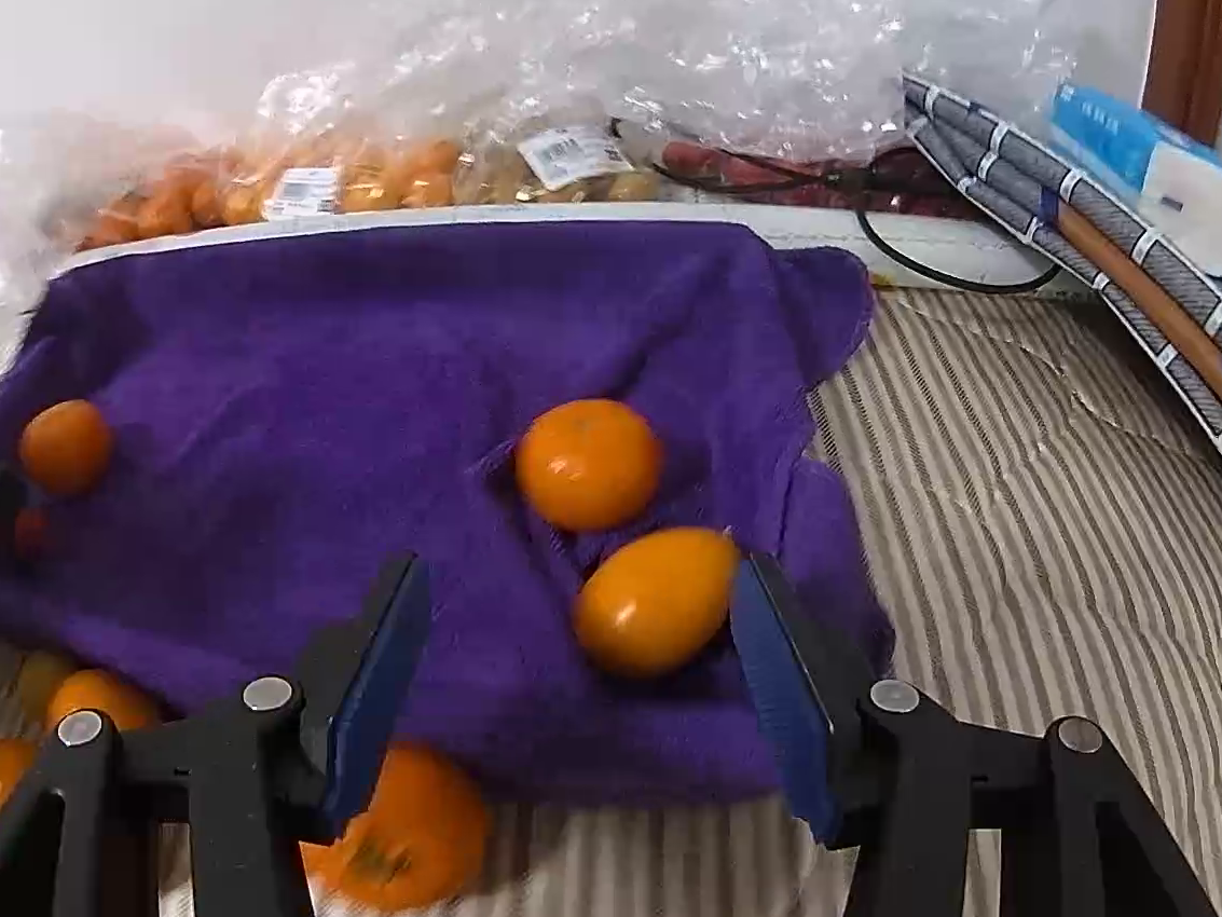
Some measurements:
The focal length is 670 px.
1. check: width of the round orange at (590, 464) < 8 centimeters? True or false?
true
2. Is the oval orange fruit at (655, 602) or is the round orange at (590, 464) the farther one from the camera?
the round orange
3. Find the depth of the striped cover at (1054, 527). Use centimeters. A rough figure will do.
approximately 18 centimeters
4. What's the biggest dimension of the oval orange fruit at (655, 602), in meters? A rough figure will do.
approximately 0.04 meters
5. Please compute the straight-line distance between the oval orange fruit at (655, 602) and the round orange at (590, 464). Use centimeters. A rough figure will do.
approximately 5 centimeters
